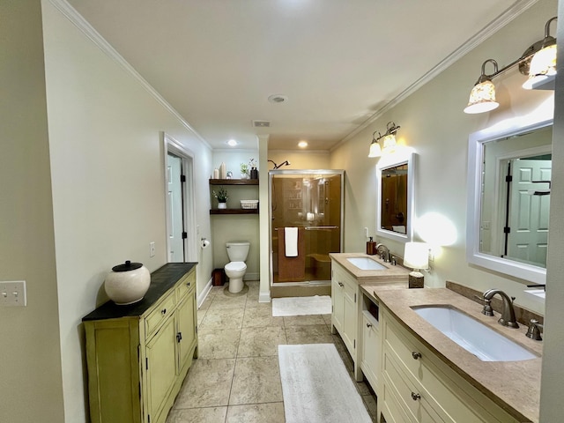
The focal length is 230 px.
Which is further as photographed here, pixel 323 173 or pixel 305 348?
pixel 323 173

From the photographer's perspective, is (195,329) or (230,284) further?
(230,284)

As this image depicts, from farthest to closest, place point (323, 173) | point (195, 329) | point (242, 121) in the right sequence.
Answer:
point (323, 173), point (242, 121), point (195, 329)

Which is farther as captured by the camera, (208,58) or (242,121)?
(242,121)

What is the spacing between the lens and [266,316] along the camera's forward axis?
10.1ft

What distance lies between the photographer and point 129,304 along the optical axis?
1.37 m

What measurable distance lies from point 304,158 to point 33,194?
3984 millimetres

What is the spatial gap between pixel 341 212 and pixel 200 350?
2696 millimetres

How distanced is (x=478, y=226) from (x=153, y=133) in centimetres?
255

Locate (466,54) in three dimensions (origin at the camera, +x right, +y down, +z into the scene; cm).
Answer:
(117, -99, 148)

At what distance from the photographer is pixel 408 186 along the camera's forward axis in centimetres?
209

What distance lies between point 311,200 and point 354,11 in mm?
2827

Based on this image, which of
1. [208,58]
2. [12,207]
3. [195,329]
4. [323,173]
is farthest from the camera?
[323,173]

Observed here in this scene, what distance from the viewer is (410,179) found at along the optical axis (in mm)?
2055

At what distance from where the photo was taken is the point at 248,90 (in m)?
2.07

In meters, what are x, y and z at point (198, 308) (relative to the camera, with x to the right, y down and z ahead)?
(-1.17, 1.37, 3.30)

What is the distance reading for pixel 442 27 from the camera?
1331 mm

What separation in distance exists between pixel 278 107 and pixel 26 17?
1817mm

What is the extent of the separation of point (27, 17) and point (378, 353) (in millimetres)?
2572

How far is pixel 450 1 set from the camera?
45.5 inches

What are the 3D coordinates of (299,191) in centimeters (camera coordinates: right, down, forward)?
(28, -33, 385)

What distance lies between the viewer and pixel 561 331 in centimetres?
50

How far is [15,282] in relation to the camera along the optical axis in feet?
3.52
